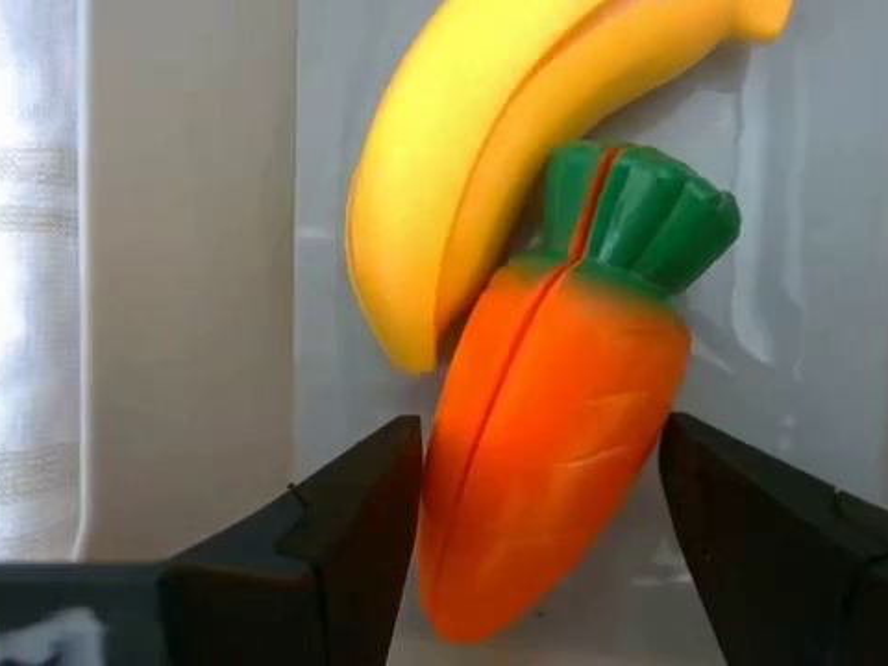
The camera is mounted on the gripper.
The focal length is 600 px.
**Question:** Using the orange carrot at (546, 426) as the origin, is the yellow banana at (463, 167) up or down along the image's vertical axis?
**Answer:** Up

**Question:** Tell me: which way should the gripper move sideways to avoid the yellow banana at (463, 167), left or right?
**Answer:** Right

